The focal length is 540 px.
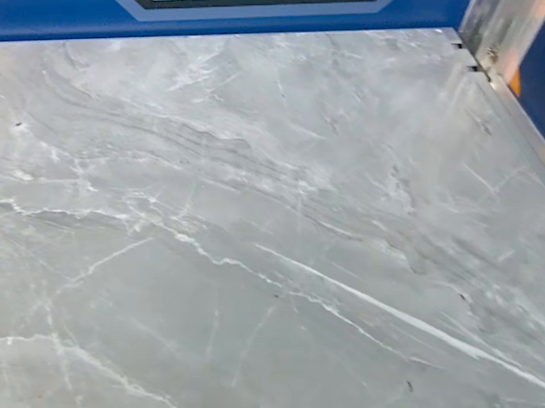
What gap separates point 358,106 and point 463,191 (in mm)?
90

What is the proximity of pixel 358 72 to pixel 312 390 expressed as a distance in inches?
9.58

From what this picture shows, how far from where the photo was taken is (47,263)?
30.3cm

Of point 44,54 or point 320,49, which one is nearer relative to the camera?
point 44,54

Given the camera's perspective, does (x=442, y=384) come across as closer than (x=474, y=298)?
Yes

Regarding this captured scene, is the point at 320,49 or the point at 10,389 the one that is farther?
the point at 320,49

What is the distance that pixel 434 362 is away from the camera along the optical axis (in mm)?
314

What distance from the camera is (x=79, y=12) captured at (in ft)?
1.439

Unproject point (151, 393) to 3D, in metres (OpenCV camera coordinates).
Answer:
(-0.062, 0.087, 0.275)

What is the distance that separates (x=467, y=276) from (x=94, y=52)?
30.1 centimetres

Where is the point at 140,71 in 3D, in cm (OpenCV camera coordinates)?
(-10.6, -9.9, 41.3)

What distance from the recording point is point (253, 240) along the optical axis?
0.337 meters

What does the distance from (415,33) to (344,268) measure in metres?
0.240

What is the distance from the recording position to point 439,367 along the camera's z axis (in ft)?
1.027

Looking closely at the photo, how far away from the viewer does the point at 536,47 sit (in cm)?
50.4

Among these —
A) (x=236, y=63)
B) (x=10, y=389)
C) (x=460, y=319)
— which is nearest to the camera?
(x=10, y=389)

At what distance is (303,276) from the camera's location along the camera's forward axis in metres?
0.330

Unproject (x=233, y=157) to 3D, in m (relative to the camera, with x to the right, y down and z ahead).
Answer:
(-0.029, -0.031, 0.374)

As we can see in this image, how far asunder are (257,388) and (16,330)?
12.9 centimetres

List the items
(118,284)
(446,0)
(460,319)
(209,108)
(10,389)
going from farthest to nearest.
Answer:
1. (446,0)
2. (209,108)
3. (460,319)
4. (118,284)
5. (10,389)

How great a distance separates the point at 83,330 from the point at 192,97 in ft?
0.612

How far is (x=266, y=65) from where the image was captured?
17.19 inches

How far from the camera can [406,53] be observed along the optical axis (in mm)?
469
